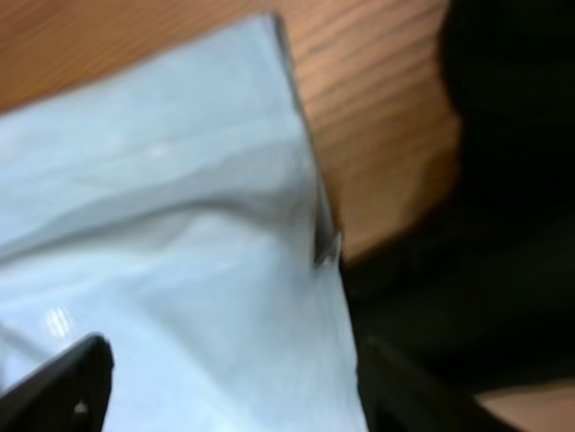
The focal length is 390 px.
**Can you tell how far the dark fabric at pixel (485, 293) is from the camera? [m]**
0.21 meters

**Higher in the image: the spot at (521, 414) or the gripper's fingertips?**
the gripper's fingertips

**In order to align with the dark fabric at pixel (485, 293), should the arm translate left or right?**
right

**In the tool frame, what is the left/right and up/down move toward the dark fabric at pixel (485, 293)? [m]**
0.14 meters right and 0.06 meters down

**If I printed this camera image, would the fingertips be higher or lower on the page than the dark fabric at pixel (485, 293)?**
lower

